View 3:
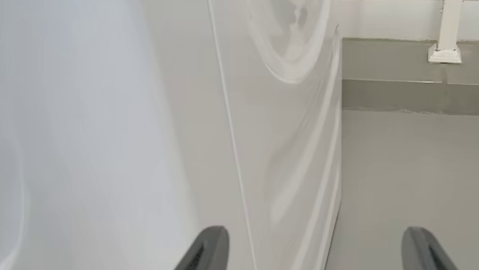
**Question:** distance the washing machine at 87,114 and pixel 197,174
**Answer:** 50 mm

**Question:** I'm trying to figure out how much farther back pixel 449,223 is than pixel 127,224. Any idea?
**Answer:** 467 mm

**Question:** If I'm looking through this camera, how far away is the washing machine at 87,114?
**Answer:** 189 mm

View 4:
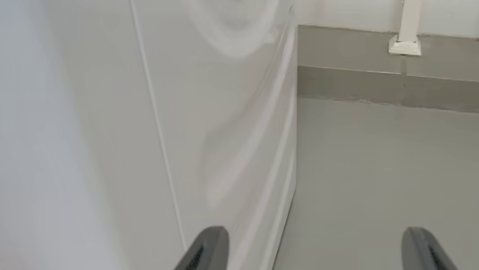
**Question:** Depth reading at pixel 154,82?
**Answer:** 215 mm

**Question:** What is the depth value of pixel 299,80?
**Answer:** 1064 mm

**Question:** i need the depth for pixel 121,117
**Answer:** 192 mm

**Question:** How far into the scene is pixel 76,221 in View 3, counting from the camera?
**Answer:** 229 mm

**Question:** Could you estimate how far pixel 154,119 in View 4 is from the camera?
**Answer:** 218 mm

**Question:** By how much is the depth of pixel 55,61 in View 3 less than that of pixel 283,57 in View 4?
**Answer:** 361 mm

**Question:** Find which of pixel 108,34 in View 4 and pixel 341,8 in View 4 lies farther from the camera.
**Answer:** pixel 341,8 in View 4

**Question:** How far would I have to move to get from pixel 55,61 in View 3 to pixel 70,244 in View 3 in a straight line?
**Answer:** 107 mm

